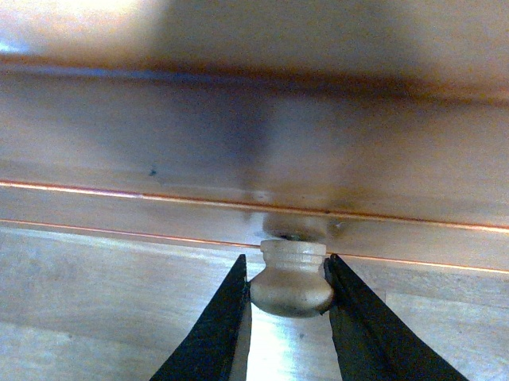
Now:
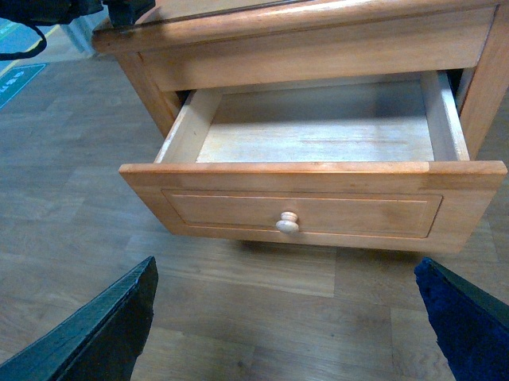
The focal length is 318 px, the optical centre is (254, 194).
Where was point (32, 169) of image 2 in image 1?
out of view
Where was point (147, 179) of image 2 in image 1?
out of view
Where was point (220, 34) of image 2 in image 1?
out of view
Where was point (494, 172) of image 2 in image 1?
out of view
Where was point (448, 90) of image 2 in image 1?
out of view
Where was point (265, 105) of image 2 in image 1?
out of view
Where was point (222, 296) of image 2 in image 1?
[130, 274]
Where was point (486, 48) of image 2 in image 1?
out of view
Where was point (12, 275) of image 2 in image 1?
out of view
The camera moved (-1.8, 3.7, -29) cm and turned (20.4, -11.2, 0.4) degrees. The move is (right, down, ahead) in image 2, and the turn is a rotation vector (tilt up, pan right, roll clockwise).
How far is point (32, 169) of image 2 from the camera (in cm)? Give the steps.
Same point in image 1: out of view, so can't triangulate
Depth ≈ 114.3 cm
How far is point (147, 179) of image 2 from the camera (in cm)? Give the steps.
Same point in image 1: out of view, so can't triangulate
Depth ≈ 36.0 cm
